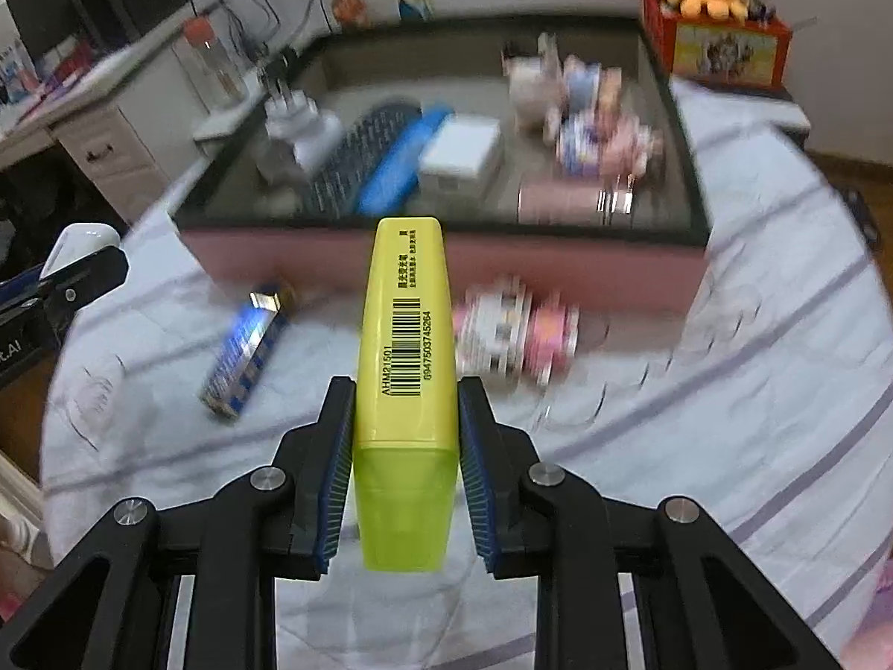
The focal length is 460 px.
The real width of the yellow highlighter is roughly 2.4 centimeters.
Measured point to point, the yellow highlighter at (404, 430) and the black remote at (330, 194) are 20.0 centimeters apart.
Comparing how far the black remote and the yellow highlighter are from the camera, the nearer is the yellow highlighter.
